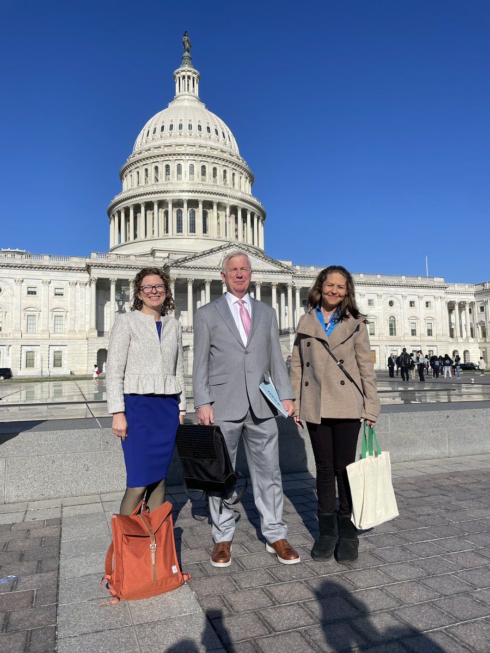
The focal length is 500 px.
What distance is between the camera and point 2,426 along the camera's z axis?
24.3 ft

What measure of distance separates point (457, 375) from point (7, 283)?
5091 centimetres

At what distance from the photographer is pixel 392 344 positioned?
74.8m

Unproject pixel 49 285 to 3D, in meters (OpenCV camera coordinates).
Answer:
(-24.18, -5.01, 61.62)

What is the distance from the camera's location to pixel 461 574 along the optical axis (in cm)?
391

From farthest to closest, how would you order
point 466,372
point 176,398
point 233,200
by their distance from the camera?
point 233,200 > point 466,372 > point 176,398

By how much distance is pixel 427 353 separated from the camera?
75.2 m

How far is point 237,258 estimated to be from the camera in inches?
180

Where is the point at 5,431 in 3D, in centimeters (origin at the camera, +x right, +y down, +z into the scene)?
(-323, 142, 674)

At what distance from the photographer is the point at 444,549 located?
4.46 meters

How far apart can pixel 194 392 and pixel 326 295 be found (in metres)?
1.50

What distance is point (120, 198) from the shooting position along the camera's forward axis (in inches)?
2987

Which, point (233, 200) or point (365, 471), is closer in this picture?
point (365, 471)

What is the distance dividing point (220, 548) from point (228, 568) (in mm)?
184

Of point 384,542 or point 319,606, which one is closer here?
point 319,606

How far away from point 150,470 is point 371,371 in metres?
2.09

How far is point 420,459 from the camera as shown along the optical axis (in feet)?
27.7

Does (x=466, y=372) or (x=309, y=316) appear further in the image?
(x=466, y=372)

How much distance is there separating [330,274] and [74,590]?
3338mm

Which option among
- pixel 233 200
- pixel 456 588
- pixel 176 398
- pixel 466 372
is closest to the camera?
pixel 456 588

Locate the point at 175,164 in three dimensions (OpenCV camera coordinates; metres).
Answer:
(-10.58, -24.58, 75.44)

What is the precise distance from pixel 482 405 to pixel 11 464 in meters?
8.39

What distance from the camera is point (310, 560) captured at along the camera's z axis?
4301 millimetres
